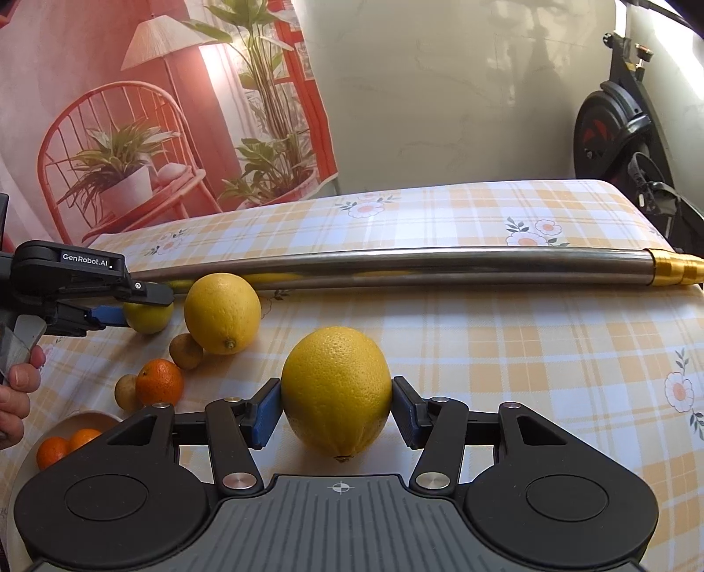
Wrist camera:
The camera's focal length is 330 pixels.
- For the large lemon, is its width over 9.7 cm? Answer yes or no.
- No.
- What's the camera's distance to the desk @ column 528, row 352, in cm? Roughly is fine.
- 18 cm.
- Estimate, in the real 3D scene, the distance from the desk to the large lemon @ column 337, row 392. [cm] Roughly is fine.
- 13 cm.
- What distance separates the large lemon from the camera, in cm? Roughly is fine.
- 11 cm.
